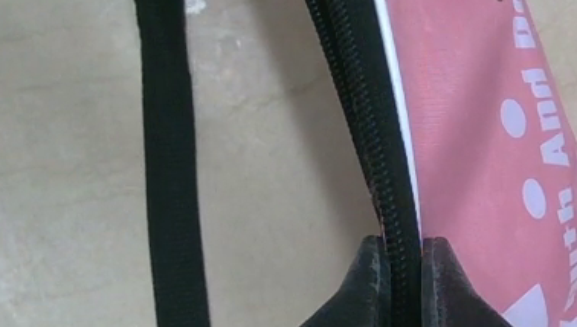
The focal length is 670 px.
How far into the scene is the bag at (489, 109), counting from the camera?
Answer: Around 169 millimeters
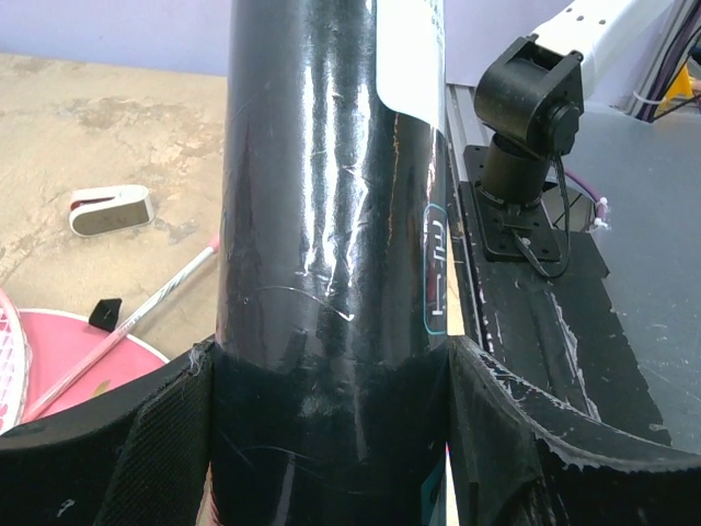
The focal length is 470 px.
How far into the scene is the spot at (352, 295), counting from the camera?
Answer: Around 104 millimeters
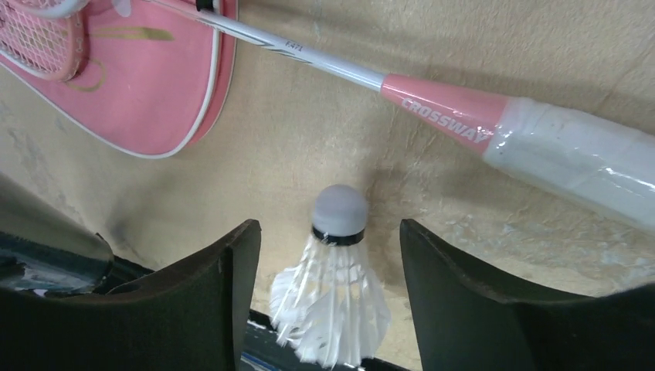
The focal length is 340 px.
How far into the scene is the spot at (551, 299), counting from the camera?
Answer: Around 63 millimeters
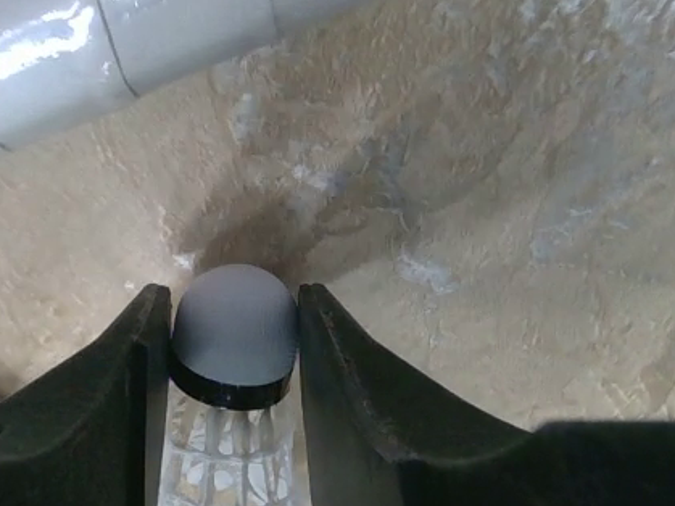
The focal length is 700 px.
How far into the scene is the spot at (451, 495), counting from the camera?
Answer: Around 48 millimeters
